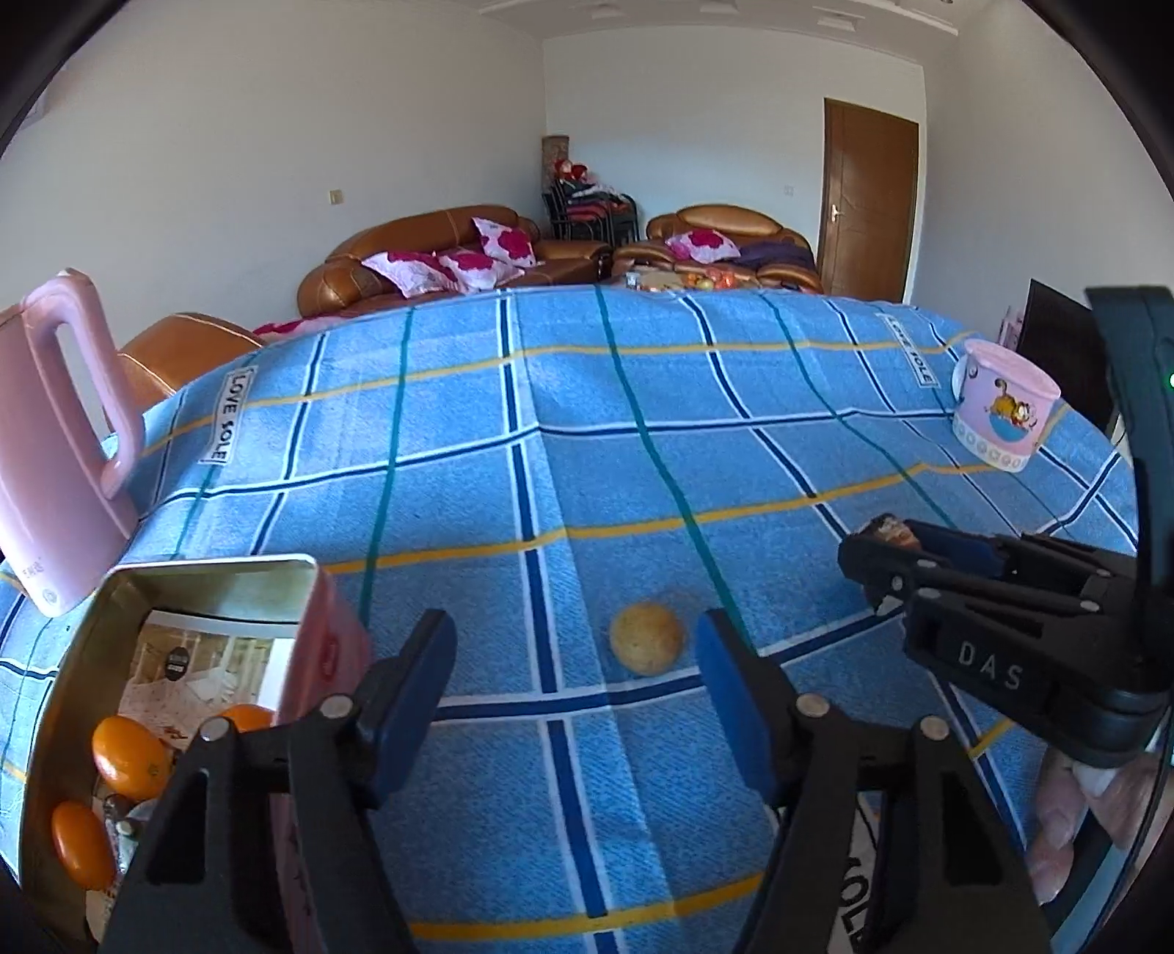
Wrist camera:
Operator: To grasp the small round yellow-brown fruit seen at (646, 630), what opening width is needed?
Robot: ~2.4 cm.
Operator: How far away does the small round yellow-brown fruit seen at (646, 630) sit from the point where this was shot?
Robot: ~14.7 cm.
